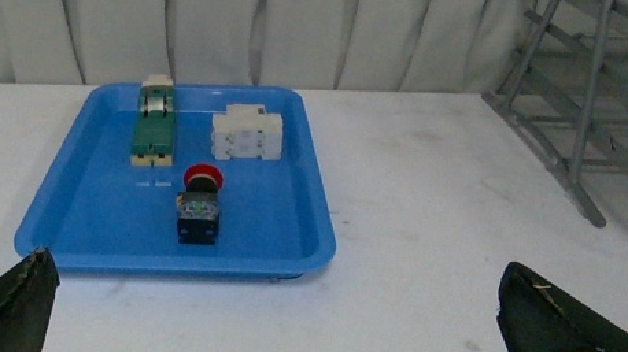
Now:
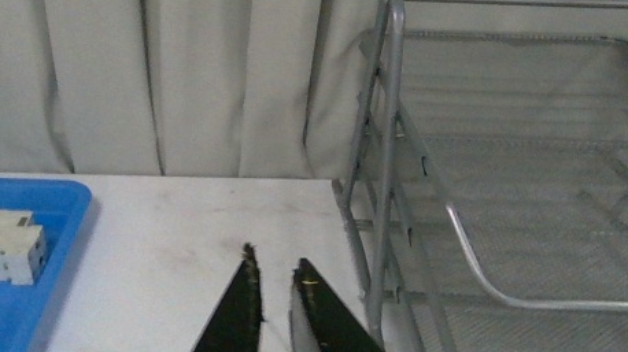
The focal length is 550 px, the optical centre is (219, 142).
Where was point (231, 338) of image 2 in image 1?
on the gripper
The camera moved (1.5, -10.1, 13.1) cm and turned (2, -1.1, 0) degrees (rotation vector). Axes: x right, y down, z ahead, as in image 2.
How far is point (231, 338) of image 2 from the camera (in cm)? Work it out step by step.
Match in image 1: it moves with the camera, so can't triangulate
Depth by eye: about 7.5 cm
